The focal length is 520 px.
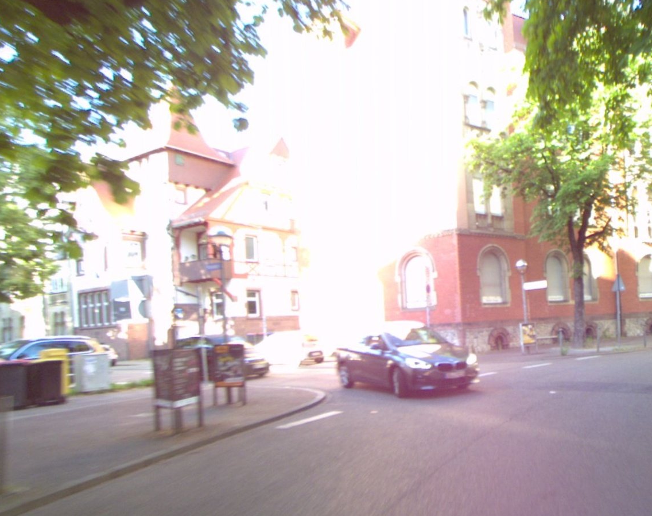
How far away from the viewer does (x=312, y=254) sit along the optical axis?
2755 centimetres

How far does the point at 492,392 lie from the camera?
10.7 metres

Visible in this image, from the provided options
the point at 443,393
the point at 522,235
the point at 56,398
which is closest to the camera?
the point at 443,393

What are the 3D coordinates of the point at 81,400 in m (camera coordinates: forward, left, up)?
(15.29, 6.26, -3.87)

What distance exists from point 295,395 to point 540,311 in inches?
606

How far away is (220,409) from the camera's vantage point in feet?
37.0

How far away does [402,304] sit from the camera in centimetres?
2344

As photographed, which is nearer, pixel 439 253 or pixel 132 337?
pixel 439 253

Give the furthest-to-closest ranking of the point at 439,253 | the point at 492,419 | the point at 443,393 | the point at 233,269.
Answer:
the point at 233,269
the point at 439,253
the point at 443,393
the point at 492,419

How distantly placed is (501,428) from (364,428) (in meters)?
2.21

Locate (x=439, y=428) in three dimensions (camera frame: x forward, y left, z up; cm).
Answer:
(760, -177, -258)

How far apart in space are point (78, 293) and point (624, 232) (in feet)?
125

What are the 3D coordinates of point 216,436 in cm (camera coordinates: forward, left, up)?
(841, 161, -279)

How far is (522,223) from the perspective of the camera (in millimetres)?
23618

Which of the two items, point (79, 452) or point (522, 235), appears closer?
point (79, 452)

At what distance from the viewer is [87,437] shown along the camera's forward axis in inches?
361

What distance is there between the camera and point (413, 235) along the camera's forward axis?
76.3ft

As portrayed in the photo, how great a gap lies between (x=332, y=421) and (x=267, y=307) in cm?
2993

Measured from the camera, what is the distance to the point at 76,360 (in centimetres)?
1566

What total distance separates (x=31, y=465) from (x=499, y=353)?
1763 cm

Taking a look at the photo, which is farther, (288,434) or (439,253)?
(439,253)

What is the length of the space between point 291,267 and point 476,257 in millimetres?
20870

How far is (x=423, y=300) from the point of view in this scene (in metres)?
19.3
